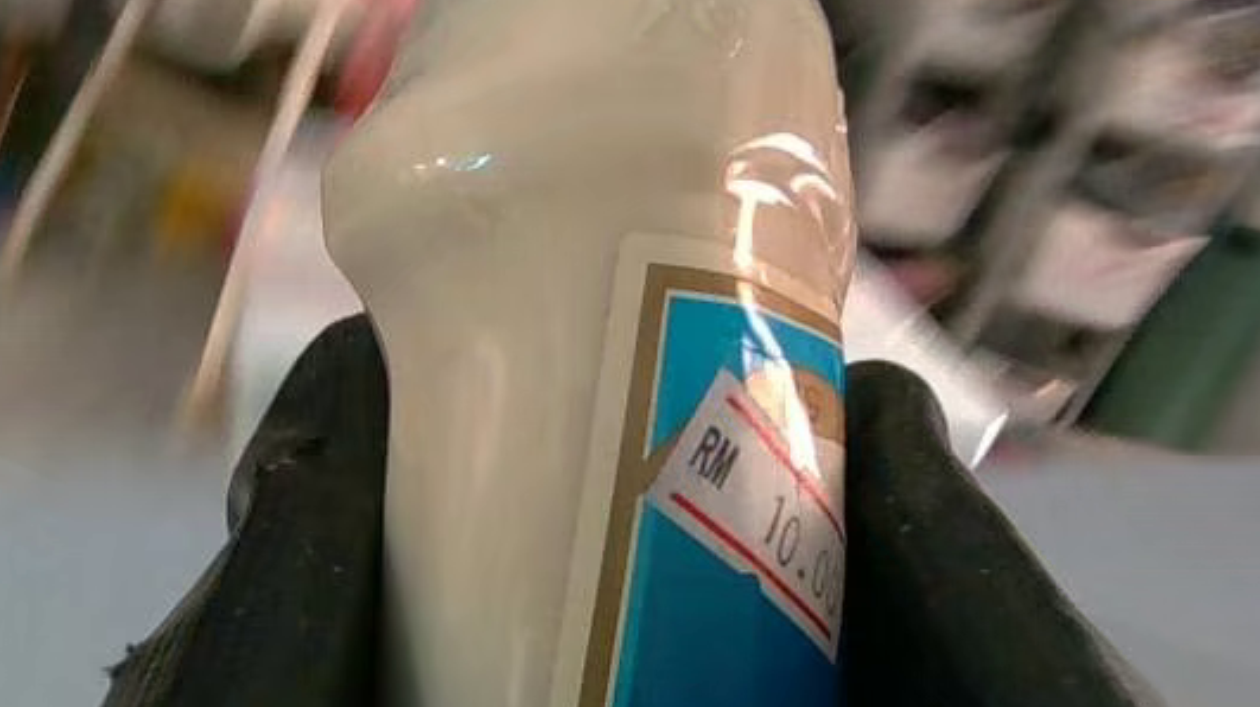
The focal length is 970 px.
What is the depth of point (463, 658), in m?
0.063
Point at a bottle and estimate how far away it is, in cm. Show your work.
Position in the image: (589, 233)
Edges: (392, 422), (843, 411)
Apparent span = √((843 − 392)² + (422 − 411)²) = 451 px
Actual span ≈ 3.3 cm
Distance from the camera = focal length × actual span ÷ apparent span = 970 × 3.3 ÷ 451 = 7.1 cm
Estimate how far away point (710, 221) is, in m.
0.069
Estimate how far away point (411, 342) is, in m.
0.071
